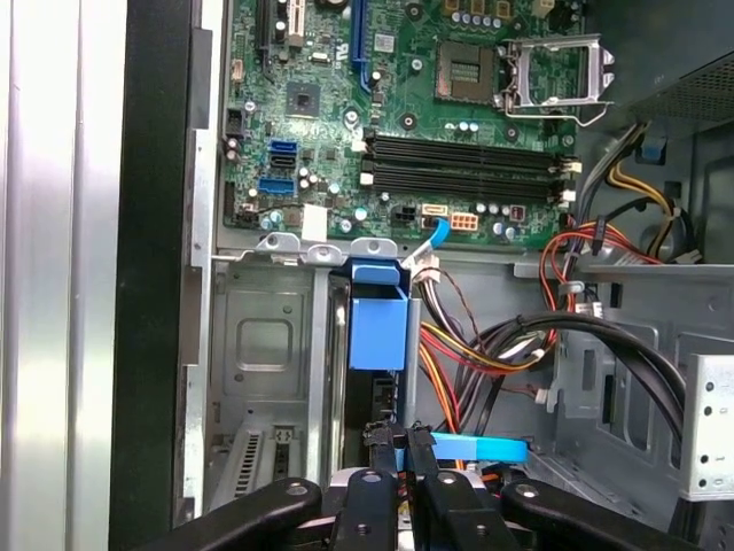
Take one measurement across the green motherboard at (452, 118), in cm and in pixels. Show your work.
Physical size ~ 24.1 cm
Endpoints: (227, 107), (575, 125)
Apparent size = sqrt((575 - 227)**2 + (125 - 107)**2) = 348 px
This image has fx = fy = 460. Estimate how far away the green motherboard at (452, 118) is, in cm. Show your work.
Depth = focal length * physical size / apparent size = 460 * 24.1 / 348 = 31.9 cm
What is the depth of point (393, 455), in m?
0.139
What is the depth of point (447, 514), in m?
0.093
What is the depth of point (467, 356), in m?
0.255
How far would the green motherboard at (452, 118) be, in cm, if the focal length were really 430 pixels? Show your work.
Depth = focal length * physical size / apparent size = 430 * 24.1 / 348 = 29.8 cm
